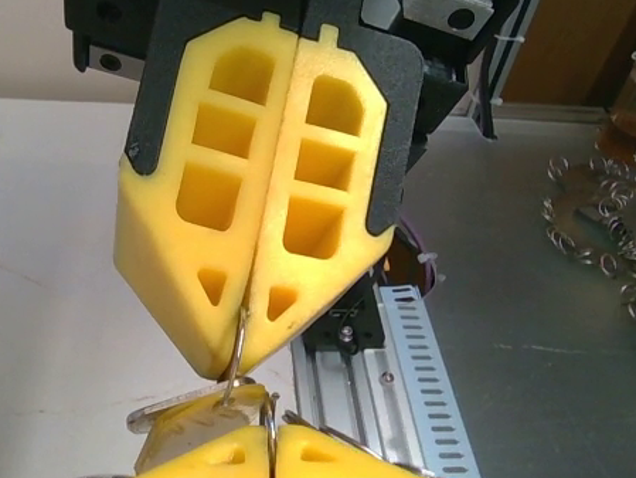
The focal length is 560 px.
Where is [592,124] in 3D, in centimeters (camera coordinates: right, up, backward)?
(39.2, 16.4, -83.7)

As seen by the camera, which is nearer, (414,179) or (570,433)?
(570,433)

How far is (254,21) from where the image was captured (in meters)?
0.102

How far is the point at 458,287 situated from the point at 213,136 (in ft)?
1.597

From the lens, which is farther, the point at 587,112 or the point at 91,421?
the point at 587,112

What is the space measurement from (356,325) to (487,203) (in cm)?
26.4

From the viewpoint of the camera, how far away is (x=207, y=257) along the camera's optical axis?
0.304 feet

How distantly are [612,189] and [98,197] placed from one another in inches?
23.57

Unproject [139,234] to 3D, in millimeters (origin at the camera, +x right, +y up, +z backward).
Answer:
(-31, 1, -93)

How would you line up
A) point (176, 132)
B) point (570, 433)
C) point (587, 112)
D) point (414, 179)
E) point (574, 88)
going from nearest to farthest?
point (176, 132) → point (570, 433) → point (414, 179) → point (587, 112) → point (574, 88)

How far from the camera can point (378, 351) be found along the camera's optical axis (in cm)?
48.4

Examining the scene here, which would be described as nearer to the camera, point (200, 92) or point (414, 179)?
point (200, 92)

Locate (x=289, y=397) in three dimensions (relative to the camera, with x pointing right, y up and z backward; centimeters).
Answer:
(-2.3, -12.5, -43.7)

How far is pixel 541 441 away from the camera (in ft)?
1.468

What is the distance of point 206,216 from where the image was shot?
102mm

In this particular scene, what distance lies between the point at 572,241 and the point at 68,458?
535mm

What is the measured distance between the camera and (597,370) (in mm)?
506

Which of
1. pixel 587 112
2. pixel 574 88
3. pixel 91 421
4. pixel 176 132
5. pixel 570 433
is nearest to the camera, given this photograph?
pixel 176 132

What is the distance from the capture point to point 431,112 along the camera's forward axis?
15.1 cm

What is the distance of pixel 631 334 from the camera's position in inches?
21.43

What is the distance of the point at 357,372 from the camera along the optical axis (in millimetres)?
465

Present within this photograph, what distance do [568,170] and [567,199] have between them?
6.5 centimetres

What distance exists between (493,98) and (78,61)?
2.341 feet
